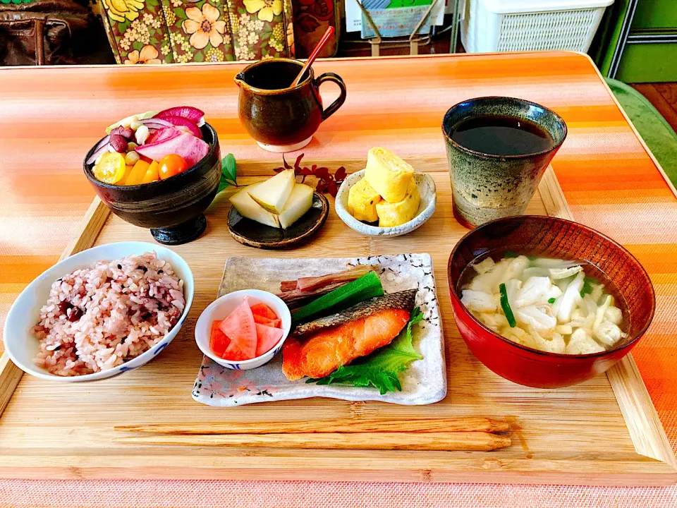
(1) Not the pixel distance, the real one: how far is the chopstick pair at (332, 434) from the surface at (76, 413)?
(1) 0.226 m
(2) 0.159 m
Solution: 2
(2) Estimate how far from the lens the rectangular ceramic plate at (271, 372) is.
(1) 0.216 m
(2) 0.393 m
Solution: 2
(3) Find out if the wooden chopstick at (338, 440) is farther than 0.5 m from the camera
(1) Yes
(2) No
Solution: 2
(4) Find the depth of the surface at (499, 407).
(1) 1.370 m
(2) 0.712 m
(3) 0.370 m
Solution: 3
(5) How much more depth does the surface at (209, 156) have than the surface at (8, 413)?
(1) 0.065 m
(2) 0.107 m
Solution: 1
